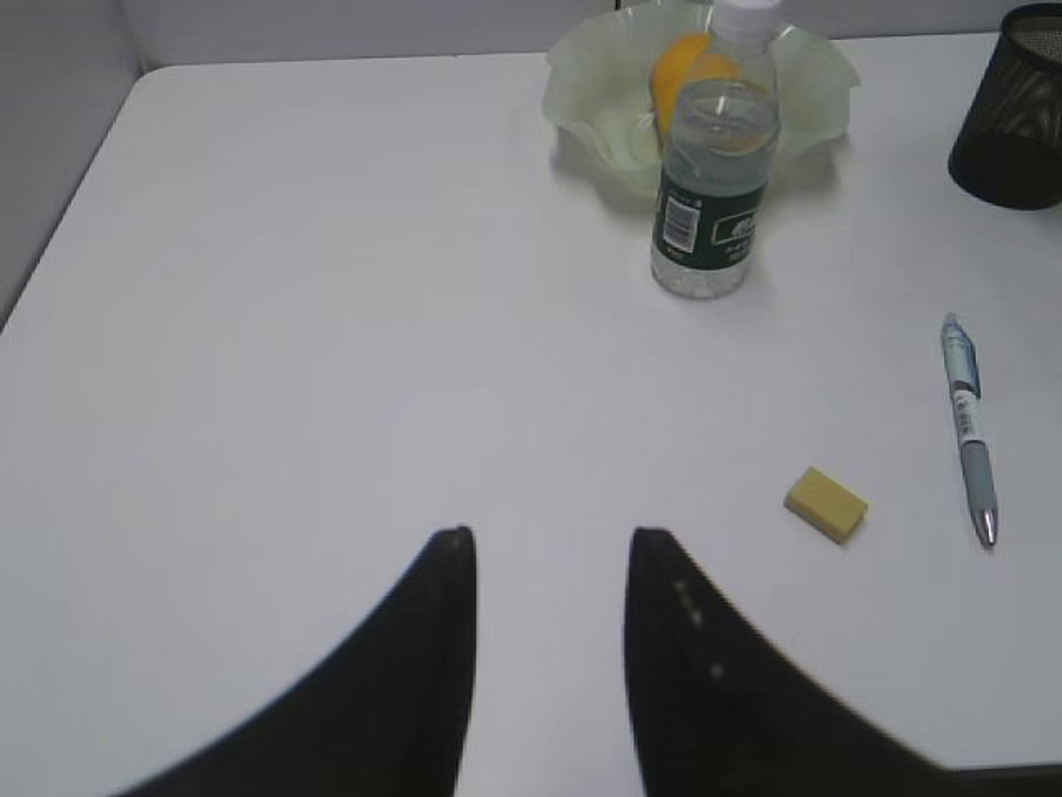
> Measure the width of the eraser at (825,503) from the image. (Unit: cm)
2.3 cm
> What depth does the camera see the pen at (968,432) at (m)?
0.412 m
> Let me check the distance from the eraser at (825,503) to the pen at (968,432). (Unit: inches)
3.6 in
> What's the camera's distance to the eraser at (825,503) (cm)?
38.5 cm
